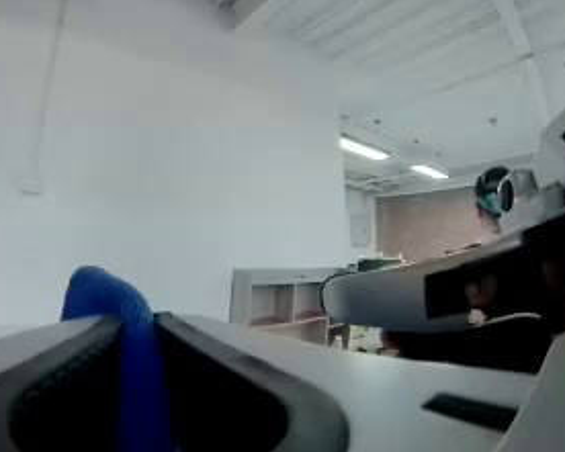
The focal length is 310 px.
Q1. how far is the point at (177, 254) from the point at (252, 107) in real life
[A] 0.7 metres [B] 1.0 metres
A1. B

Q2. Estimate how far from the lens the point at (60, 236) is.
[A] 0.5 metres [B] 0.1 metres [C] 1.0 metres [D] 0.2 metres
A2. C

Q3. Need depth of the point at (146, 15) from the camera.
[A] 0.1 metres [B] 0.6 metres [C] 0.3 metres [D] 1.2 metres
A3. D

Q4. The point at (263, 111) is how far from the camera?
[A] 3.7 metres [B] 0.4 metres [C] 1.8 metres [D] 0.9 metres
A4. C

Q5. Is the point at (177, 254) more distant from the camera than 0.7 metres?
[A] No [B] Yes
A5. B

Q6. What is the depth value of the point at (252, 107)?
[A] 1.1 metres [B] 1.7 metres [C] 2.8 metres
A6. B

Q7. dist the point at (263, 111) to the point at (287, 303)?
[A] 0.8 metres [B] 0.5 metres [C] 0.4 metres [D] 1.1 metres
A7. D

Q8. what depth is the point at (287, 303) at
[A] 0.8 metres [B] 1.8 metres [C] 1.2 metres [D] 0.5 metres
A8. B

